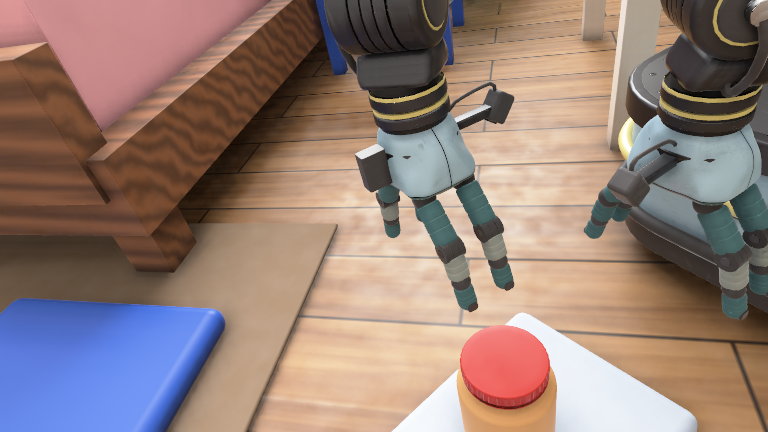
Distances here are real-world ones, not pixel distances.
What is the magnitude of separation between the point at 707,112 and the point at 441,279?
1.485ft

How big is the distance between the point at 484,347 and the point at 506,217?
41.1cm

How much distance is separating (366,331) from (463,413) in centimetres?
24.9

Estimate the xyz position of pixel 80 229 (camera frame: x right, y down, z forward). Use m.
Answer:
(-0.487, 0.022, 0.785)

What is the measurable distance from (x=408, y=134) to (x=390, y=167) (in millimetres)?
32

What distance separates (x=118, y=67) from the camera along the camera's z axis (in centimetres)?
78.8

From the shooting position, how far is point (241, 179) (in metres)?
1.069

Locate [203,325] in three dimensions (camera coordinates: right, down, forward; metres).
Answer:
(-0.252, 0.153, 0.681)

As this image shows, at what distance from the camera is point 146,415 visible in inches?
22.86

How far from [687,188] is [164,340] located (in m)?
0.638

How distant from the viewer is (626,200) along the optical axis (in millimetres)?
342

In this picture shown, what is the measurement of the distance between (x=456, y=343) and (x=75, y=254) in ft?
2.479

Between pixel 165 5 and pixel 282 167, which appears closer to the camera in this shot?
pixel 165 5

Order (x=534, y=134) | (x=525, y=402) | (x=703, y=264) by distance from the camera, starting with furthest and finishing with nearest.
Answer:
(x=534, y=134) > (x=703, y=264) > (x=525, y=402)

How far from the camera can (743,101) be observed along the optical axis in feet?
1.044

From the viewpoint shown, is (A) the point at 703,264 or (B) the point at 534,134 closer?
(A) the point at 703,264

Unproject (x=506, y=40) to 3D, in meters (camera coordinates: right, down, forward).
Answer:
(0.359, -0.514, 1.431)

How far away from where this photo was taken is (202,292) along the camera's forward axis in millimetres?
786

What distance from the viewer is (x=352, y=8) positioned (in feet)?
1.027

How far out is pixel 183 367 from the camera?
0.633 metres

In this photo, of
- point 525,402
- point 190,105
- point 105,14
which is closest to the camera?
point 525,402

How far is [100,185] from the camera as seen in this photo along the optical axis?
70.6 centimetres
